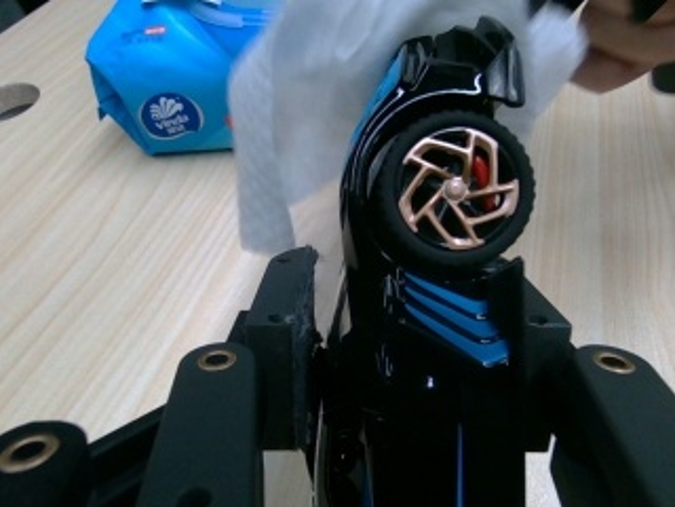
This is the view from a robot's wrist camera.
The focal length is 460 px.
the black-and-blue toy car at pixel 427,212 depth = 3.1 inches.
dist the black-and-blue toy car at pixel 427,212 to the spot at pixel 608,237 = 7.7 inches.
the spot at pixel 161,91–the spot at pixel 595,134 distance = 10.1 inches.
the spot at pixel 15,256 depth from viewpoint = 9.8 inches.
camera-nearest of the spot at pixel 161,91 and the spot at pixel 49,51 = The spot at pixel 161,91.
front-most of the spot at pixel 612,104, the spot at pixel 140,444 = The spot at pixel 140,444.
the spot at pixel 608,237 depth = 9.1 inches.
